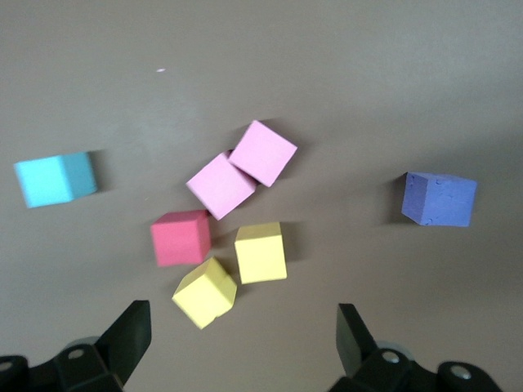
the yellow block at [206, 293] measured width ... 8.1 centimeters
the purple block at [262, 153] grasp width ... 6.2 centimeters
real distance the yellow block at [206, 293] to the purple block at [262, 153] ... 20.6 centimeters
